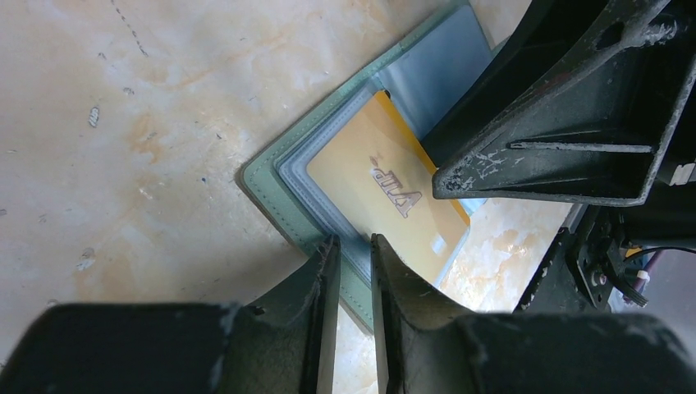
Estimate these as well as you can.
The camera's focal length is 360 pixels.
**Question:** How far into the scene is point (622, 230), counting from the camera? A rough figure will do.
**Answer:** 12 inches

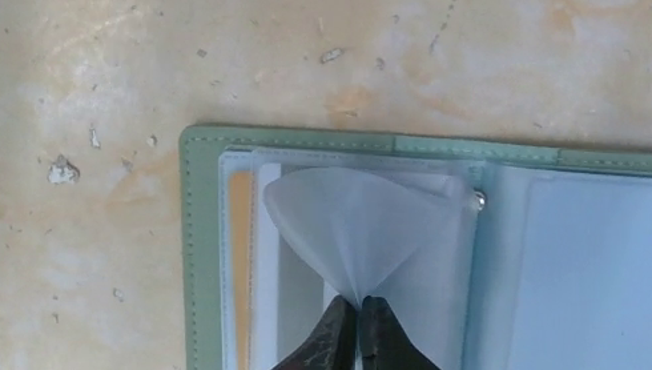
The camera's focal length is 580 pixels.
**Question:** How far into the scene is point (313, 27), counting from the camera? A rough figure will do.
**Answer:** 6 inches

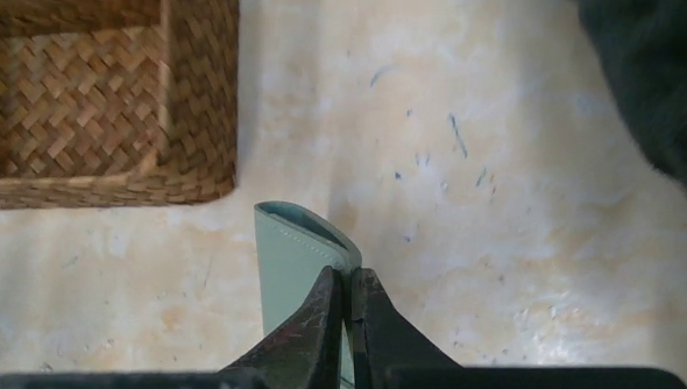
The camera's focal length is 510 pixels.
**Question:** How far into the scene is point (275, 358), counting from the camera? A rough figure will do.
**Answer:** 3 inches

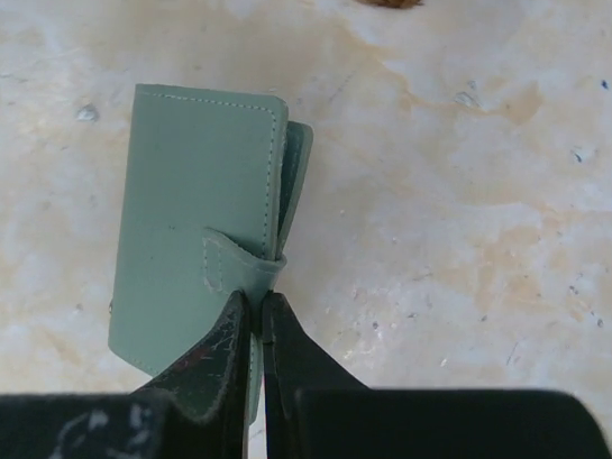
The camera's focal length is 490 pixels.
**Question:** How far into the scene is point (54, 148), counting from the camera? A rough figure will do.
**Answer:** 9 inches

